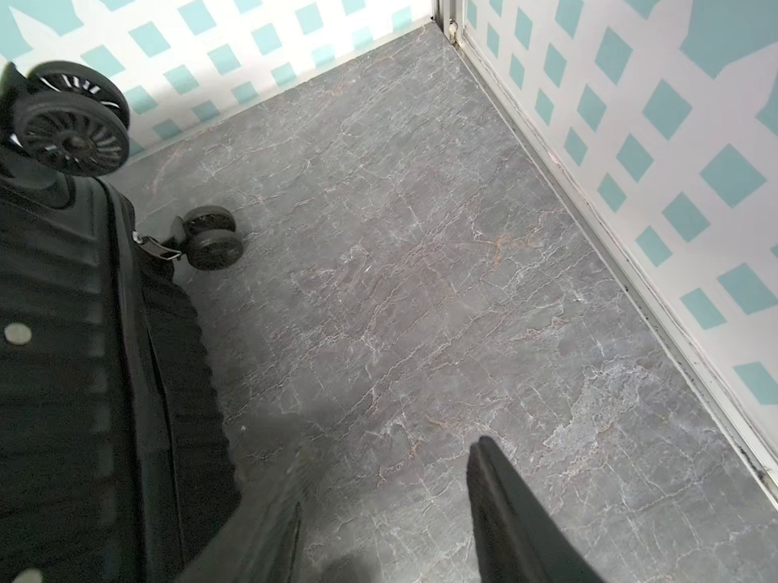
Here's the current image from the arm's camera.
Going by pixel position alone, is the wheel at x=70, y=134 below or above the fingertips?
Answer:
above
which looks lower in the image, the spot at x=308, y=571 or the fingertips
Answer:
the spot at x=308, y=571
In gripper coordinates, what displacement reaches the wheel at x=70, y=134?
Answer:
left by 0.196 metres, up by 0.067 metres and forward by 0.157 metres
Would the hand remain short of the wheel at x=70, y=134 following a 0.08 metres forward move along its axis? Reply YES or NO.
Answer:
YES
